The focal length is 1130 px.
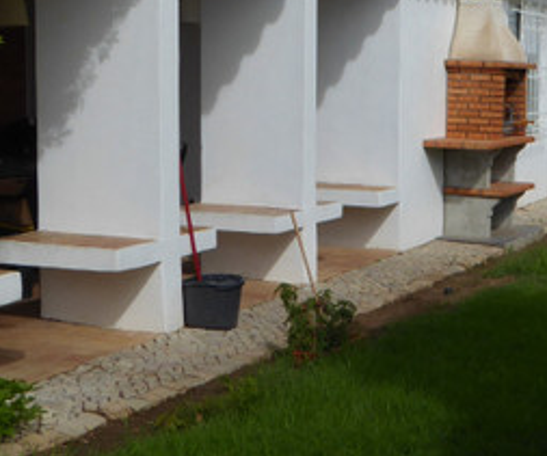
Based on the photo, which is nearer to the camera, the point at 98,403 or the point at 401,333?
the point at 98,403

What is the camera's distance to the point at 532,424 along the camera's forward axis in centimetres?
543

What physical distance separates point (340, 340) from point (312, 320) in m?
0.82

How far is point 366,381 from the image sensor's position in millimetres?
6451

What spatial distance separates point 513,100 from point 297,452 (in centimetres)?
877

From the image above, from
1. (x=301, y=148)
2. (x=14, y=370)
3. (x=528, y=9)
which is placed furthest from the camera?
(x=528, y=9)

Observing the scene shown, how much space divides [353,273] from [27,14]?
421cm

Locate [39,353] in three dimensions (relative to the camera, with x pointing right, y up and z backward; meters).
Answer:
(-1.51, -0.81, -7.74)

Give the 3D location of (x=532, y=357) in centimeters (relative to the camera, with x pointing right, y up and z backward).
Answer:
(157, -79, -676)

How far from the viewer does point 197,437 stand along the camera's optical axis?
18.0ft

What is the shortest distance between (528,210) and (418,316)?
23.6ft

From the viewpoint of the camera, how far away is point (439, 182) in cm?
1271

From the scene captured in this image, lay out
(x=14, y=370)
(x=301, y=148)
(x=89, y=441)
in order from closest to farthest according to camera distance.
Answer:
1. (x=89, y=441)
2. (x=14, y=370)
3. (x=301, y=148)

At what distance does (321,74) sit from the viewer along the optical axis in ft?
39.2

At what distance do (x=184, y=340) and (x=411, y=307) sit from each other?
2.01 m

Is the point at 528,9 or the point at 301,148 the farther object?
the point at 528,9

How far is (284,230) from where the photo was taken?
951 cm

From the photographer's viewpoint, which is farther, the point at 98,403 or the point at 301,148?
the point at 301,148

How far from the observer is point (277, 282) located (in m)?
10.2

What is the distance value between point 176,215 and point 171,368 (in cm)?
125

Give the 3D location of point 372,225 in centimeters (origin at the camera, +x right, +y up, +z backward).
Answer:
(105, 2, -1191)

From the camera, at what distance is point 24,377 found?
7.17 meters

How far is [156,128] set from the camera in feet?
25.9
